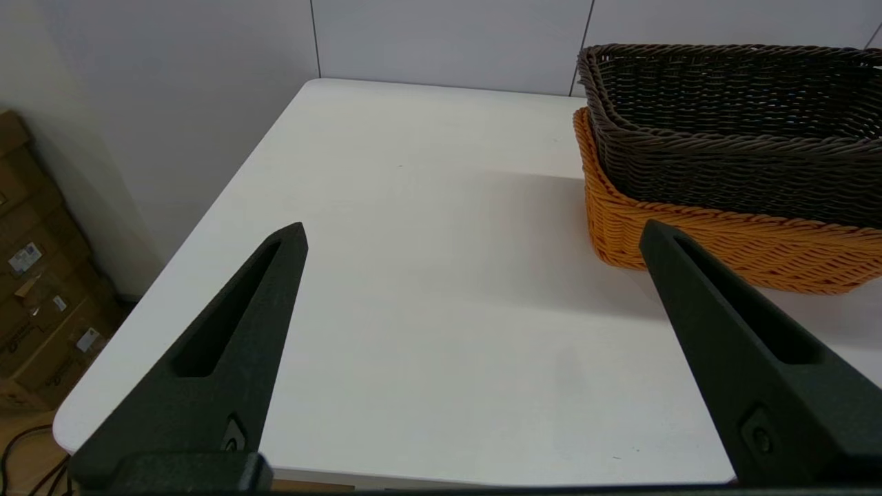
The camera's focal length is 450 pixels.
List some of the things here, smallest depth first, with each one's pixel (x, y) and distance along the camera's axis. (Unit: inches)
- orange wicker basket: [799, 255], 13.8 in
- dark brown wicker basket: [783, 131], 17.9 in
- cardboard box: [21, 177], 34.1 in
- cardboard box: [28, 215], 35.2 in
- cardboard box: [26, 259], 35.6 in
- cardboard box: [26, 319], 36.4 in
- cardboard box: [44, 380], 39.0 in

